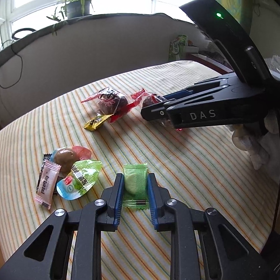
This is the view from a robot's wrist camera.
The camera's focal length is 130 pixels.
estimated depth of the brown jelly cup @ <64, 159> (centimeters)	12.2
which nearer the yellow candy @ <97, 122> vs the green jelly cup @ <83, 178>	green jelly cup
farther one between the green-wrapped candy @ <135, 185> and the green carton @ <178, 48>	green carton
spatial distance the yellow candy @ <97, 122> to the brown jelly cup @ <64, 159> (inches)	2.4
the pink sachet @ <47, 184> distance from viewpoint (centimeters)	10.4
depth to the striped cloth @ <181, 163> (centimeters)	14.1
